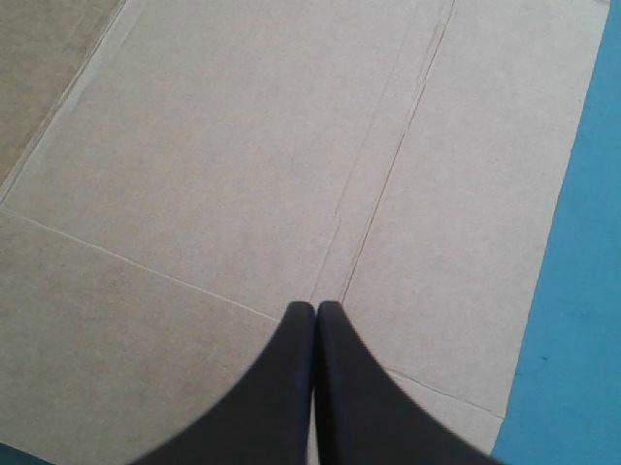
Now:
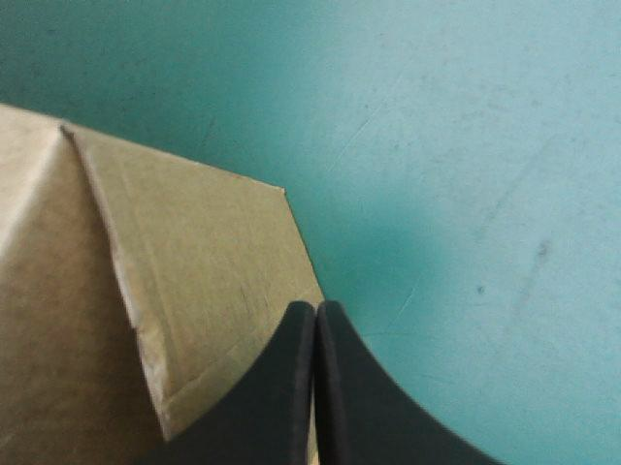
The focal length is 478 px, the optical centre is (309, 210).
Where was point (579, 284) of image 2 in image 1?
[535, 23]
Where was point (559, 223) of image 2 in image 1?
out of view
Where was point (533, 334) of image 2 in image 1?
[503, 54]
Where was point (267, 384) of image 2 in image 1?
on the gripper
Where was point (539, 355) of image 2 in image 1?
[508, 70]
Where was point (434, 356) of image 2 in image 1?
[426, 64]
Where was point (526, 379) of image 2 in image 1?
[498, 87]
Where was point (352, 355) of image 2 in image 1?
on the gripper
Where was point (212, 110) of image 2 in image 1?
out of view
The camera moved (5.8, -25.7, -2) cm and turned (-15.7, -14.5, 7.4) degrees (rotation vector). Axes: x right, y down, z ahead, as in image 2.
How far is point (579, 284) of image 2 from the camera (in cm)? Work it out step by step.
Same point in image 1: (535, 23)
Lens distortion: small
With the camera's turn undone = (535, 23) rotated by (15.7, 14.5, -7.4) degrees = (728, -262)
Parallax in y = -262 - 284 = -546 px
Pixels from centre = -262 - 210 = -472 px
Depth = (focal length * move down - pixels from centre * move ahead) / parallax = (478 * (-25.7) - (-472) * (-2)) / (-546) = (-12284.6 - 944) / (-546) = -13228.6 / (-546) = 24.2 cm
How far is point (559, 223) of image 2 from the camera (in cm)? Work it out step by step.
Same point in image 1: out of view, so can't triangulate
Estimated depth ~ 24.6 cm
